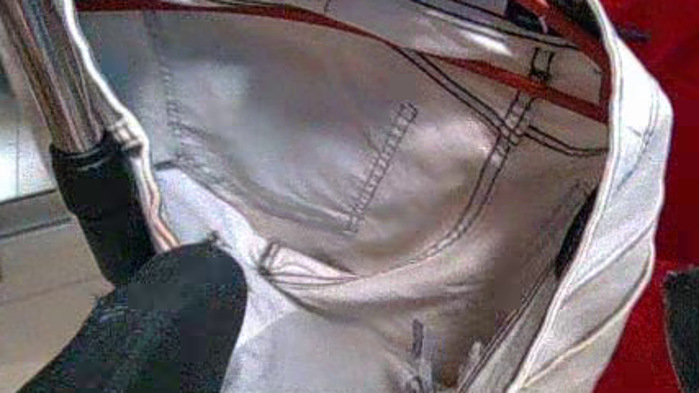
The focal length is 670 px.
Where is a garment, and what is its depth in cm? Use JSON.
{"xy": [439, 231], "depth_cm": 39.8}
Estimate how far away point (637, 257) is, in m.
0.276
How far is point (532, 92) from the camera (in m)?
0.327
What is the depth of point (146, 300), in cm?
8.0
